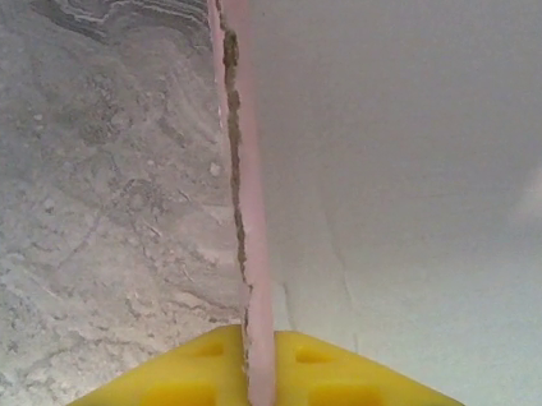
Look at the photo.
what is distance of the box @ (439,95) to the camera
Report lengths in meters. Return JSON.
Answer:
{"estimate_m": 0.129}
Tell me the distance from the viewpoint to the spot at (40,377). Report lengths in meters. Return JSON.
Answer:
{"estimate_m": 0.107}
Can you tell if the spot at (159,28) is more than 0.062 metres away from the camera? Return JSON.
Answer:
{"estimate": true}
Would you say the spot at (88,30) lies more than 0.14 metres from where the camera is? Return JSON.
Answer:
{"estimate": false}
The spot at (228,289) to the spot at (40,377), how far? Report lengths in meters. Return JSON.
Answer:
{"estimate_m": 0.044}
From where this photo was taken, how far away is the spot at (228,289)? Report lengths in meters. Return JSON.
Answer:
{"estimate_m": 0.117}
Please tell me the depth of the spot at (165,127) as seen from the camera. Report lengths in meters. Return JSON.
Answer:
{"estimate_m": 0.116}
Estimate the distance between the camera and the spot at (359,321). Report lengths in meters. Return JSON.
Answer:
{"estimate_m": 0.123}
